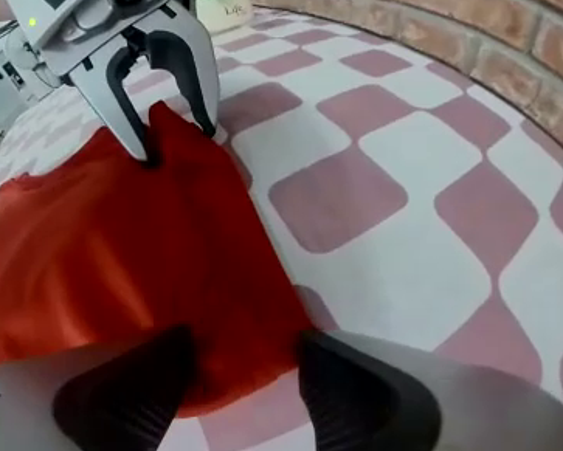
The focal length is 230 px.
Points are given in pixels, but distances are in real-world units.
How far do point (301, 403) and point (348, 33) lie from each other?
0.470 metres

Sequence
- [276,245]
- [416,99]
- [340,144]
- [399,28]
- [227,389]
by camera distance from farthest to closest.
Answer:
[399,28], [416,99], [340,144], [276,245], [227,389]

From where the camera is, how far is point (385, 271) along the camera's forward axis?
0.424ft

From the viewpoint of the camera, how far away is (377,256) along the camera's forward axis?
13.4 centimetres

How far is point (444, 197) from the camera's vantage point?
14.9cm

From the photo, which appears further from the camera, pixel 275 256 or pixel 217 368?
pixel 275 256

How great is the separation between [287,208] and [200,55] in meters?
0.136

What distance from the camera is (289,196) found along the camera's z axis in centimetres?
16.2

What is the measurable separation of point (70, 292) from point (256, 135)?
18.2cm

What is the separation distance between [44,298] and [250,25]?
56.7cm

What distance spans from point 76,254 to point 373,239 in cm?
17.6

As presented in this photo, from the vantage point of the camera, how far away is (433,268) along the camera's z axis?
12.7 cm

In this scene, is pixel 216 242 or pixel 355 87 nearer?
pixel 216 242

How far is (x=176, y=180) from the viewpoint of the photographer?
0.521ft

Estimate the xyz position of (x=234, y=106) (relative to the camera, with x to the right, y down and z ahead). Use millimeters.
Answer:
(-47, -128, 229)

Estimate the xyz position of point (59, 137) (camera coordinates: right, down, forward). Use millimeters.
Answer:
(-355, -143, 265)

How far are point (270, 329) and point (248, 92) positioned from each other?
244mm

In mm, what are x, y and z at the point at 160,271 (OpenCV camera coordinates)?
(-61, 25, 109)

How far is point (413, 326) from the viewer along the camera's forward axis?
0.370 ft

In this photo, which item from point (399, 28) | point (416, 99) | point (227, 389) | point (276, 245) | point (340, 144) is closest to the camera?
point (227, 389)

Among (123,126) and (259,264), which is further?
(123,126)

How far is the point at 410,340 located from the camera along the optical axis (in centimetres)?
10.9

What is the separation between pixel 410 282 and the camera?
0.124m
